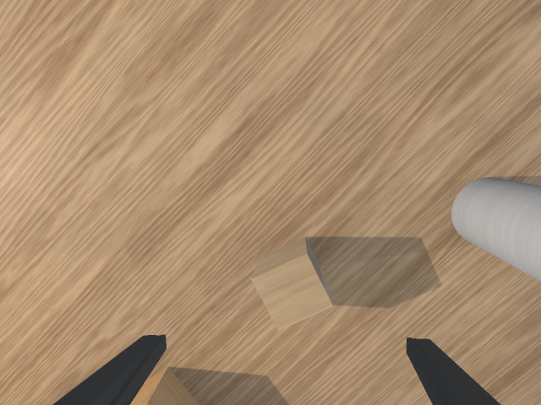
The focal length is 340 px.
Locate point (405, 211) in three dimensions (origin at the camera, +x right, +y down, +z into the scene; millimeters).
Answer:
(85, 6, 208)

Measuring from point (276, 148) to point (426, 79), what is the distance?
3.84 inches

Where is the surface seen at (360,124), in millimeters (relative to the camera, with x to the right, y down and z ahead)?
(55, -47, 202)

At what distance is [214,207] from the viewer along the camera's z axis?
0.217 metres

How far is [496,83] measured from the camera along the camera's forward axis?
0.191m

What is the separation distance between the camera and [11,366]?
0.248 m

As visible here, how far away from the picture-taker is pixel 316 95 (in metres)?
0.201

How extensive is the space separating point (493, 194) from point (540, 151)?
60mm

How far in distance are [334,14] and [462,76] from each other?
0.083 m

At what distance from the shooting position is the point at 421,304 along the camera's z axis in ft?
0.715

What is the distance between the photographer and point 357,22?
192mm

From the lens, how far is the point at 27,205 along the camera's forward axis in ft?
0.744

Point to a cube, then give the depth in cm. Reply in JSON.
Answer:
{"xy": [292, 283], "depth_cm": 18.6}

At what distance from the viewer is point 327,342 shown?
8.97 inches

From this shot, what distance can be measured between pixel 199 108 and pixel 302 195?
0.081 metres
